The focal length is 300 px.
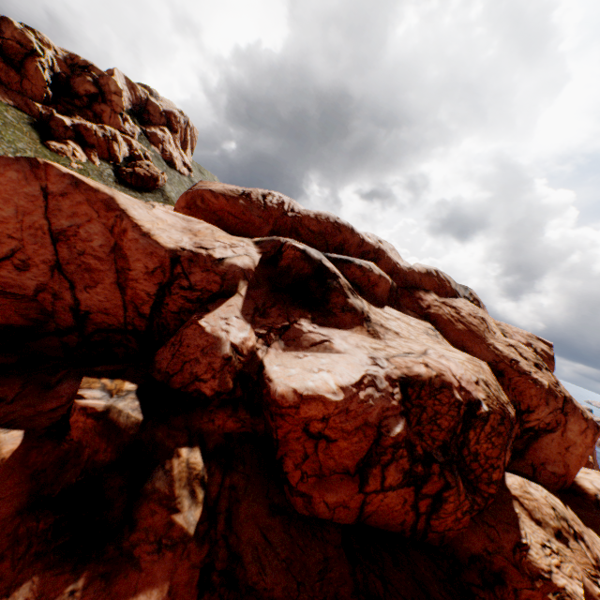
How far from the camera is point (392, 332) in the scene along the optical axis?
70.8 ft

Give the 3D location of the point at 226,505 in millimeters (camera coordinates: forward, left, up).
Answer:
(12445, 3053, -8537)

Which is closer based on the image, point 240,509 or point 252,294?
point 240,509

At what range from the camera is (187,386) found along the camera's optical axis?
15125mm

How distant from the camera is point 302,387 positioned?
14.0 metres

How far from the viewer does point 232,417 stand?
14.7m

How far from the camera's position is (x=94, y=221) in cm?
1894

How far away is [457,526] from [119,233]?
25.6m

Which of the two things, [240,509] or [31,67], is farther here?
[31,67]

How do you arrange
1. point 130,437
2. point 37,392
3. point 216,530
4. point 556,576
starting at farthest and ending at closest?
1. point 556,576
2. point 37,392
3. point 130,437
4. point 216,530

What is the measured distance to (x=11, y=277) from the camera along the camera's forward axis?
57.5ft

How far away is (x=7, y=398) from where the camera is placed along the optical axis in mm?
13414

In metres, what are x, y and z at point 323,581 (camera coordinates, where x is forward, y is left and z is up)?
(11.46, -0.91, -10.76)

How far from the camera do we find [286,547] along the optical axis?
12.1 metres

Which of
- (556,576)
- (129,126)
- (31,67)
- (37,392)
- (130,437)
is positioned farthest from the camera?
(129,126)

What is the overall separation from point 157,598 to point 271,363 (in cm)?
973

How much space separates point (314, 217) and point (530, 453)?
3060 centimetres

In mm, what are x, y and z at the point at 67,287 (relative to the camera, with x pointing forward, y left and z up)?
(18531, 14391, 782)

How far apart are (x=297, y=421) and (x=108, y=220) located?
55.8 feet

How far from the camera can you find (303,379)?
14617 mm

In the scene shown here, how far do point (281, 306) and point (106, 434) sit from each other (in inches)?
465

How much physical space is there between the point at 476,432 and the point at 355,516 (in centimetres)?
806

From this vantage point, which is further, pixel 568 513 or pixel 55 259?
pixel 568 513
